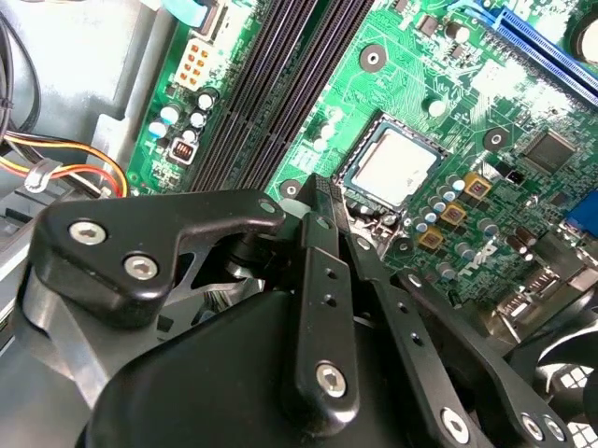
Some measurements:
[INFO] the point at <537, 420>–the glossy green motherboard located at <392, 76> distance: 0.140 m
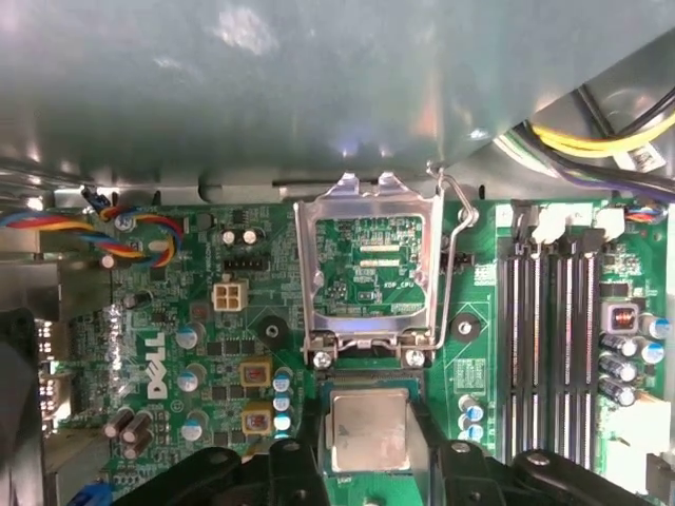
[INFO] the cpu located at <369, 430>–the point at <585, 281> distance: 0.098 m
